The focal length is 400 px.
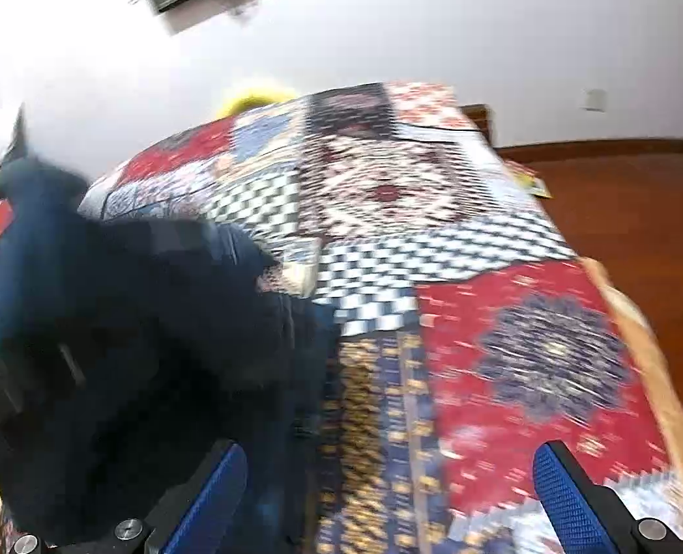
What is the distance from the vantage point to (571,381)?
0.746 feet

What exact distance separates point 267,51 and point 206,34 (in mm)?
232

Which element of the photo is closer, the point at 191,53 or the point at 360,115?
the point at 360,115

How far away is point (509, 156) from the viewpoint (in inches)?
56.92

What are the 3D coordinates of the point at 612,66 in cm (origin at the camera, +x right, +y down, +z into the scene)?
(97.8, -86.4, 112.7)

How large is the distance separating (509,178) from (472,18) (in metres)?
1.002

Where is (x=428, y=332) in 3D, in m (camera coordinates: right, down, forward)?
(0.067, 0.043, 0.303)

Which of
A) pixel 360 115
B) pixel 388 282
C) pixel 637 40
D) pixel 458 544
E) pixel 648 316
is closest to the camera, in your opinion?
pixel 458 544

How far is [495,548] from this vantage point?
0.165 metres

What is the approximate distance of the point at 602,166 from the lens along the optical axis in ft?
4.310

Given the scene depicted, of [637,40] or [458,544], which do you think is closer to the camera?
[458,544]

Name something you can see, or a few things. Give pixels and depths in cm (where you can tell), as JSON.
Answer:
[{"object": "wooden floor", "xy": [659, 204], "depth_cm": 108.5}, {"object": "jeans", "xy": [151, 327]}]

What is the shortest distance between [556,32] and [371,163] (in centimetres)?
114.9

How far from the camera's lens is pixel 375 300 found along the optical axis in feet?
1.143

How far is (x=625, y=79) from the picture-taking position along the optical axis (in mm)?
1148

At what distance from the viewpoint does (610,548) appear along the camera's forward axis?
51 mm

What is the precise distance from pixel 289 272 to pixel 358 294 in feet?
0.299

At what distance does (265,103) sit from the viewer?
4.495ft
